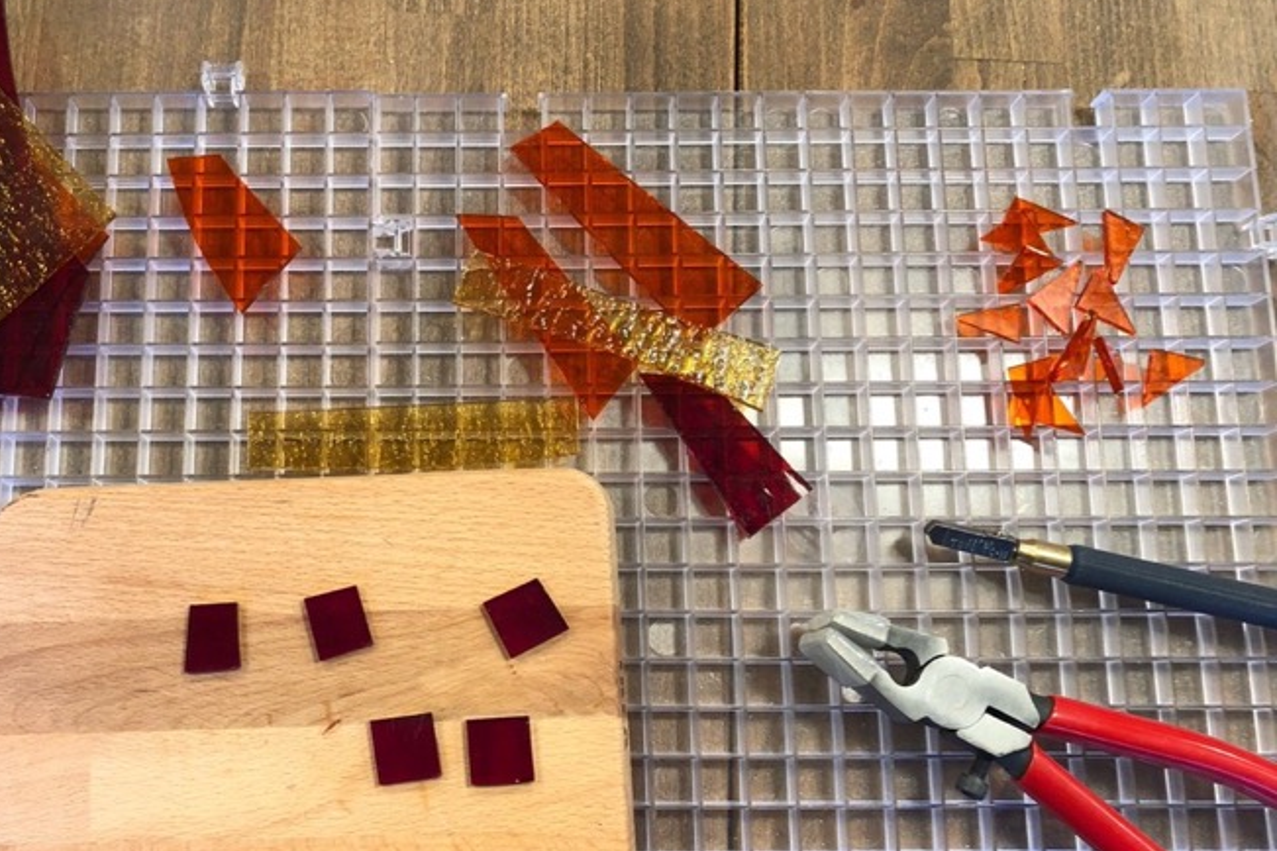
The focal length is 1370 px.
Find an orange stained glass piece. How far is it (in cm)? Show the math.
Position in the image: (636, 228)
Opposite edges: (526, 138), (734, 310)
Apparent size = √((734 - 526)² + (310 - 138)²) = 270 px
Real size ≈ 9.7 cm
Depth = focal length · real size / apparent size = 1370 · 9.7 / 270 = 49.2 cm
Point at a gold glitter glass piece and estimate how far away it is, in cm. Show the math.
Position in the image: (412, 438)
Opposite edges: (248, 446), (577, 430)
Apparent size = √((577 - 248)² + (446 - 430)²) = 329 px
Real size ≈ 11.5 cm
Depth = focal length · real size / apparent size = 1370 · 11.5 / 329 = 47.9 cm
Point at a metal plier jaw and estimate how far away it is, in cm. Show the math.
Position in the image: (924, 681)
Opposite edges: (803, 628), (1032, 730)
Apparent size = √((1032 - 803)² + (730 - 628)²) = 251 px
Real size ≈ 7.9 cm
Depth = focal length · real size / apparent size = 1370 · 7.9 / 251 = 43.1 cm
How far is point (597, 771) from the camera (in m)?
0.409
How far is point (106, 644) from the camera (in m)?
0.418
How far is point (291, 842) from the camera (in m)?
0.405
